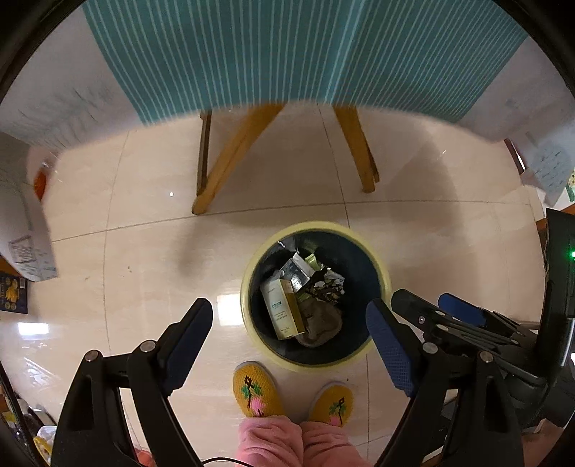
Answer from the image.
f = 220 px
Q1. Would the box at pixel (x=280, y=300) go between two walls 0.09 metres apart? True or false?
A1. True

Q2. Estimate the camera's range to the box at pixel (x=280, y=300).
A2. 40 centimetres

